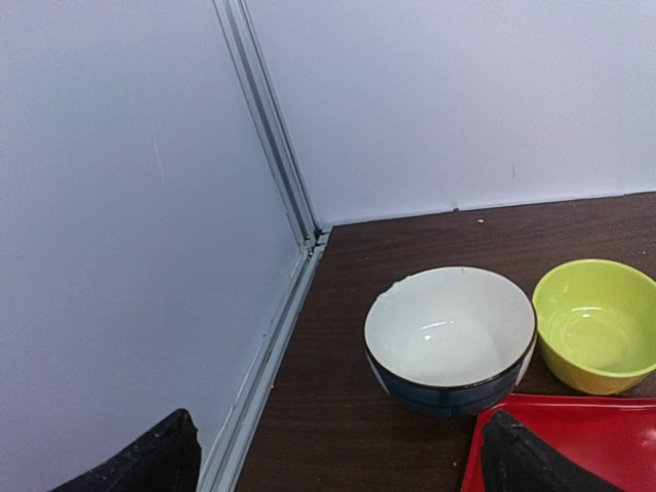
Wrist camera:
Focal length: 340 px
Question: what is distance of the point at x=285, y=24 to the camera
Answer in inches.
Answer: 14.9 in

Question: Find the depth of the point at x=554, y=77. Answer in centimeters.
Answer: 34.2 cm

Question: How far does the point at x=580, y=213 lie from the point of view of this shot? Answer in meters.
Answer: 0.365 m

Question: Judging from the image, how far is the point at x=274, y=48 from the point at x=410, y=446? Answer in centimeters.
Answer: 47.0 cm

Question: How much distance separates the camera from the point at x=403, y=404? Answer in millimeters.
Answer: 198 mm

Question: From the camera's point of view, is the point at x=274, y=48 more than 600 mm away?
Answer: no

